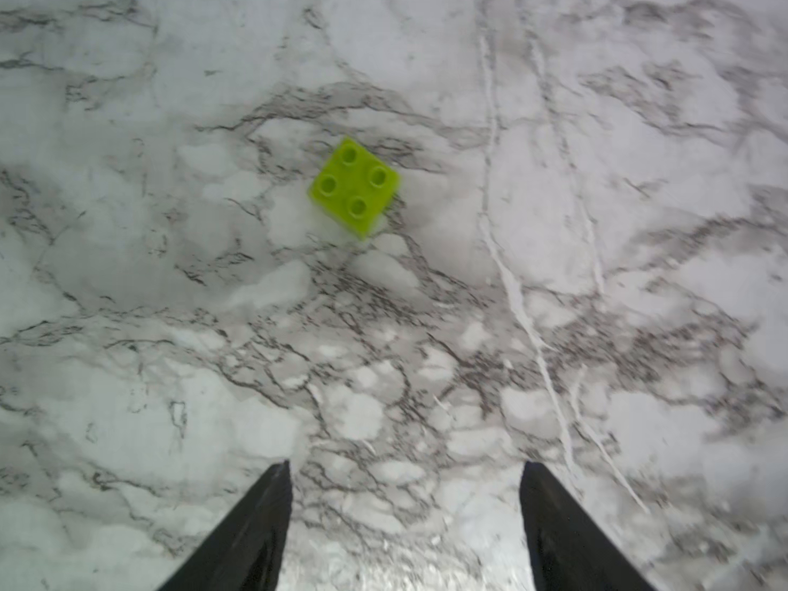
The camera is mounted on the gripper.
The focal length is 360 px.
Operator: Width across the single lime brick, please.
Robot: Roughly 0.033 metres.
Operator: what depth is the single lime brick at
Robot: Roughly 0.161 metres.
